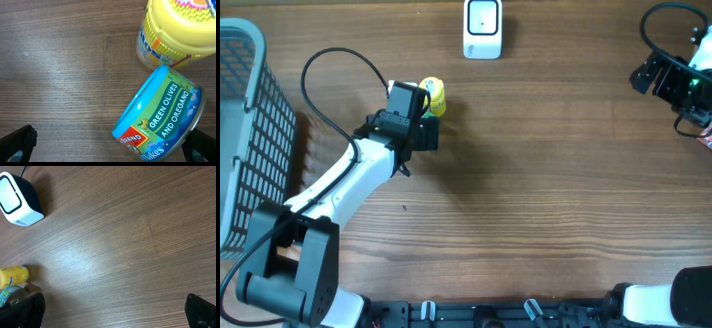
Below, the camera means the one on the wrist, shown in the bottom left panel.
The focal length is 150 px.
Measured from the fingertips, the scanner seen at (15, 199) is 41.3cm away.
